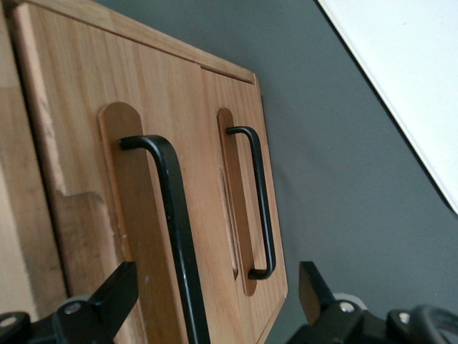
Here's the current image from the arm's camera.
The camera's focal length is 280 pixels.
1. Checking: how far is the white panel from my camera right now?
12.5in
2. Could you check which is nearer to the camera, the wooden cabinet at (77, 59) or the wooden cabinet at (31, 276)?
the wooden cabinet at (31, 276)
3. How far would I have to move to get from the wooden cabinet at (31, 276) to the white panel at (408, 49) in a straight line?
15.7in
